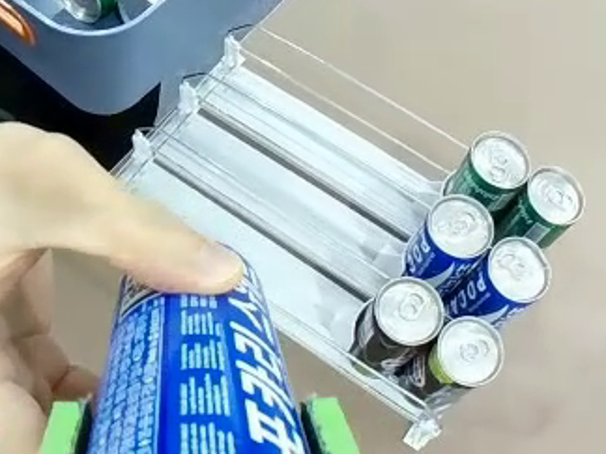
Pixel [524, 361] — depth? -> 0.610 m
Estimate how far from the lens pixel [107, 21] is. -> 0.409 m
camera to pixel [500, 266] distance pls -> 0.488 m
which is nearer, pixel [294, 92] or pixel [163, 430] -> pixel [163, 430]
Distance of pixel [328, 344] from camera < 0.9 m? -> yes
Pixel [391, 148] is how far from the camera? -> 0.685 m
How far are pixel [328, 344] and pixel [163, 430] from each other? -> 0.481 m
